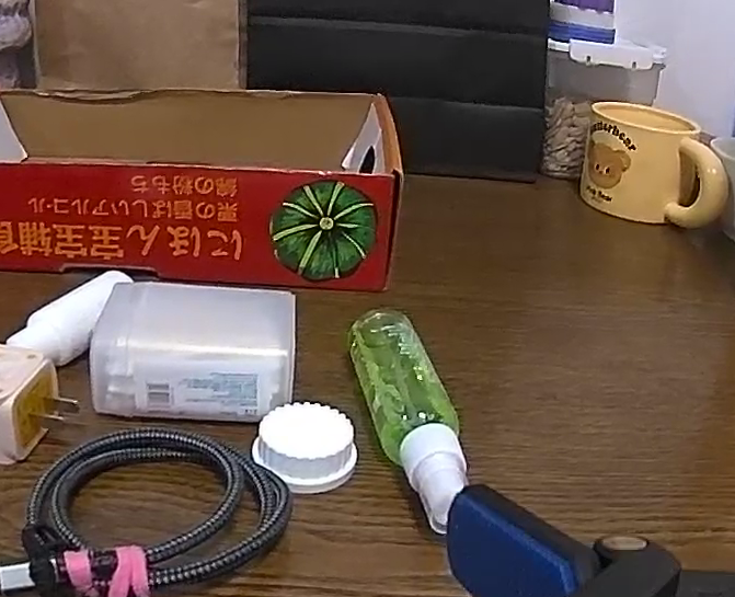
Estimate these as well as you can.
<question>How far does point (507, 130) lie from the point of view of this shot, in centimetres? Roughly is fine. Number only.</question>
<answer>68</answer>
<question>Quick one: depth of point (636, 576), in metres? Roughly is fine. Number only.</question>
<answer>0.08</answer>
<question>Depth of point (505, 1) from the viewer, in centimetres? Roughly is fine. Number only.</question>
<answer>64</answer>
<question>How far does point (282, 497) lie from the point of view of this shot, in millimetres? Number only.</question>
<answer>276</answer>
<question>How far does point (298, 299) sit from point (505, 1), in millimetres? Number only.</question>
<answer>343</answer>
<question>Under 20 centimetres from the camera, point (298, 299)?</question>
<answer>No.</answer>
